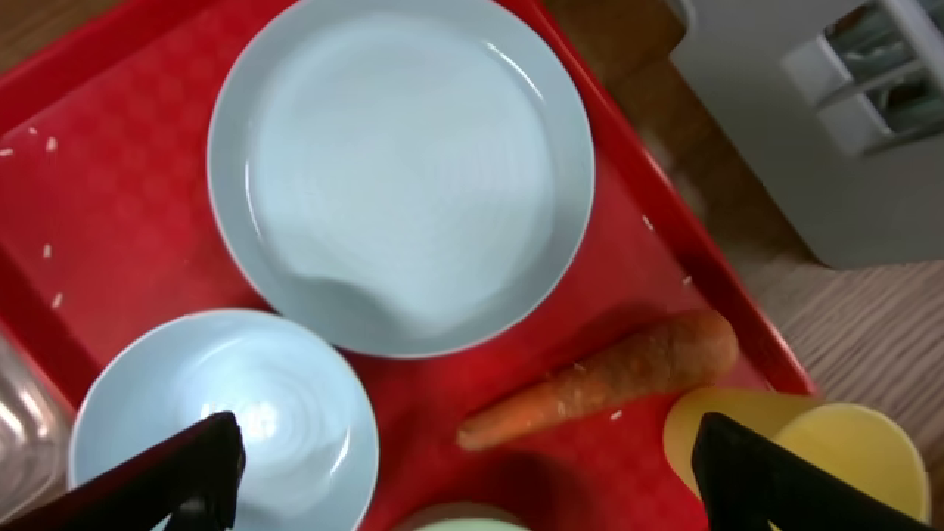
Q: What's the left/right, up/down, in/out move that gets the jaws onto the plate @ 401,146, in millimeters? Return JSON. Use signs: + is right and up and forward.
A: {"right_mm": -36, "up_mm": 19, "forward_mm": 179}
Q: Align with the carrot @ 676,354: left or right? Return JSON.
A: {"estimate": "right"}
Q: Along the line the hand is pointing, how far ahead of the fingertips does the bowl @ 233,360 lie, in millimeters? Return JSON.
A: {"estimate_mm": 118}
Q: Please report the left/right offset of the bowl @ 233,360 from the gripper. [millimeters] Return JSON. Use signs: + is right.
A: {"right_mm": -116}
